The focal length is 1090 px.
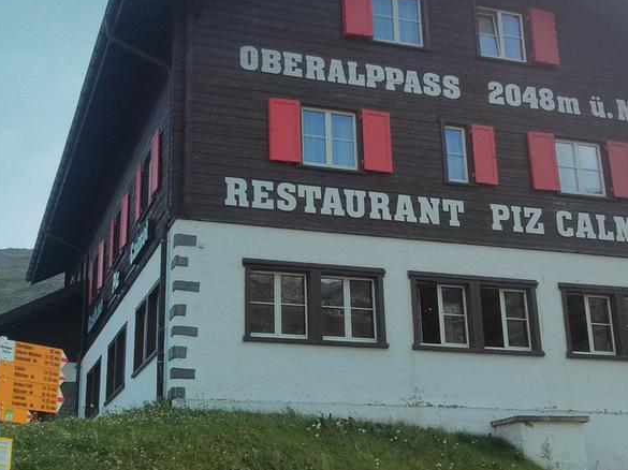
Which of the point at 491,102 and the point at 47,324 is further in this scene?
the point at 47,324

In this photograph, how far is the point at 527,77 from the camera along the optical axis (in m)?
24.2

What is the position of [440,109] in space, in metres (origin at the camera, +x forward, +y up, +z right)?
(22.88, 2.62, 2.65)

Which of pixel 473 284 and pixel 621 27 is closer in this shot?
pixel 473 284

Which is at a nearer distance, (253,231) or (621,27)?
(253,231)

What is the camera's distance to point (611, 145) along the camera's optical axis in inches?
960

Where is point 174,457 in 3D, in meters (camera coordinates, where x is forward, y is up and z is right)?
(15.44, -3.13, -1.96)

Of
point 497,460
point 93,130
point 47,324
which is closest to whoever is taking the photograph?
point 497,460

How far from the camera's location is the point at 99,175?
29809 millimetres

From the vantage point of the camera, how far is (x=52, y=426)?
1684 cm

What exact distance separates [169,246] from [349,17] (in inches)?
246

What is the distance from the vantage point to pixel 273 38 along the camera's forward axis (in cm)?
2196

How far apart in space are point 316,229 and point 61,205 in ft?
43.2

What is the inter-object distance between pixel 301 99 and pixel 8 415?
41.6 feet

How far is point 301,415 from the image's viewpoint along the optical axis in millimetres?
19009

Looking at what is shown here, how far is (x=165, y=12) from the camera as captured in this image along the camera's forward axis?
21664mm

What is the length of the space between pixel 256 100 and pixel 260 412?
616cm

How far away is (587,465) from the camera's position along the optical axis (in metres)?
20.4

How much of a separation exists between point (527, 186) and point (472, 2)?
4392 millimetres

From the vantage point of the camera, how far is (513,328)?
22022 mm

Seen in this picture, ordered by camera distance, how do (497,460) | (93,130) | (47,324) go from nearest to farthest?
(497,460), (93,130), (47,324)

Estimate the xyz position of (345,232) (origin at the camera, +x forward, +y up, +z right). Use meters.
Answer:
(21.03, 0.05, 0.60)

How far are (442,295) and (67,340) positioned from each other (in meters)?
15.4
